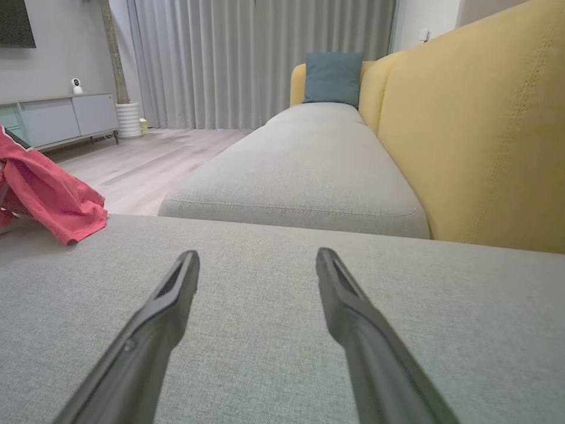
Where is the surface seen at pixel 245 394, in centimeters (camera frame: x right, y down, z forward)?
(-2.2, 10.9, 16.3)

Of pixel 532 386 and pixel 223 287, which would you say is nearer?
pixel 532 386

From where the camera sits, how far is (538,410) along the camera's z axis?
0.163m

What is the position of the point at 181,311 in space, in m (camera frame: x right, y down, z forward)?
(-0.029, 0.029, 0.080)

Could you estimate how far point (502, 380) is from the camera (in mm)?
180

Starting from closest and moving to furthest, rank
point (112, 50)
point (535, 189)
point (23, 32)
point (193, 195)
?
point (535, 189) → point (193, 195) → point (23, 32) → point (112, 50)

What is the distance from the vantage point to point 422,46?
995 millimetres

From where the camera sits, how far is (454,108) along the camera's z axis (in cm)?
56.8

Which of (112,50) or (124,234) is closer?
(124,234)

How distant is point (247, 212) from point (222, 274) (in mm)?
299

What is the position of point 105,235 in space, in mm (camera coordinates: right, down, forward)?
(-229, 29, 352)

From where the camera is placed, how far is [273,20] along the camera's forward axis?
10.944 feet

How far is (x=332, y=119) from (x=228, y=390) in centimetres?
148.1

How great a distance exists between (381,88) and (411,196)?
1.119 metres

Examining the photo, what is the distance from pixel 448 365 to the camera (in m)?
0.188

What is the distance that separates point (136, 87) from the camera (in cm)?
365.5

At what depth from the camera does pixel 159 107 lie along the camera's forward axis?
12.609ft

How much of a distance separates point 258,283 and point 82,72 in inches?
139.65

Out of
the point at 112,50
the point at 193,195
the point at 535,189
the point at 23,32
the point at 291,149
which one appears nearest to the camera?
the point at 535,189

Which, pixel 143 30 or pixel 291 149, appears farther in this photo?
pixel 143 30

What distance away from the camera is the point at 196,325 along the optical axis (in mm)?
208

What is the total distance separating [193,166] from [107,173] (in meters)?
0.607

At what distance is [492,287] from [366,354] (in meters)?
0.269
